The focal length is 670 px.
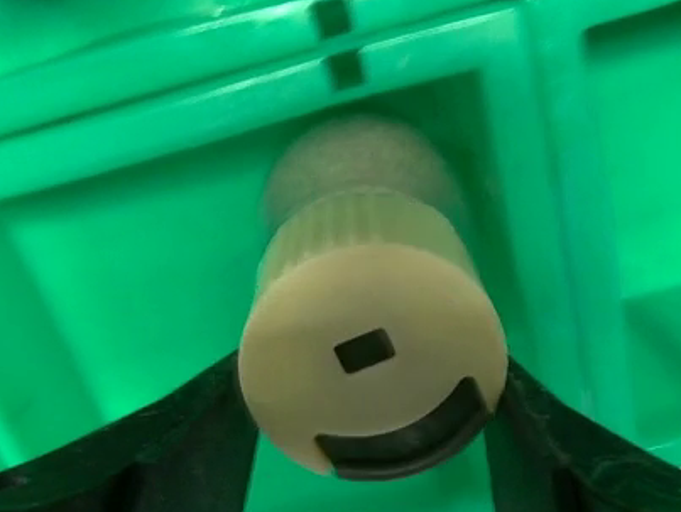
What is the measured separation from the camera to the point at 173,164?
210 millimetres

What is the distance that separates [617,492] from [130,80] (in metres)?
0.110

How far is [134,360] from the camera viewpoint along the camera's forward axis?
235 mm

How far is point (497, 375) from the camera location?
0.113 meters

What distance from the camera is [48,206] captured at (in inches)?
8.51

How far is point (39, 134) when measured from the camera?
0.133 meters

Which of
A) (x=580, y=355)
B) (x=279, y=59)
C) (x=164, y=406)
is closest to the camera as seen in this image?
(x=164, y=406)

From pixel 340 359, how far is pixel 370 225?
0.90 inches

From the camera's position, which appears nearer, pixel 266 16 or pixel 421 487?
pixel 266 16

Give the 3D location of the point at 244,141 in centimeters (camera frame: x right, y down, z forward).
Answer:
(-2.9, -3.5, 20.7)

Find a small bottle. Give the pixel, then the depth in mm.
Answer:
[372,337], 110 mm

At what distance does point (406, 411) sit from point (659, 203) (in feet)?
0.467

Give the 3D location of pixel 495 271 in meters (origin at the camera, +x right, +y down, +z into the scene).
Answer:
(0.036, 0.004, 0.151)

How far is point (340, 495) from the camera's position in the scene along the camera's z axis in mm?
174

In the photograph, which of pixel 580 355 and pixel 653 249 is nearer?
pixel 580 355

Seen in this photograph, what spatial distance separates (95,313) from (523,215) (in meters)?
0.154

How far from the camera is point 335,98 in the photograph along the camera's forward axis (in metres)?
0.129

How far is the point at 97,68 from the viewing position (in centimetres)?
13.0

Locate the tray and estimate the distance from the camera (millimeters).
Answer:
[676, 185], 210 millimeters
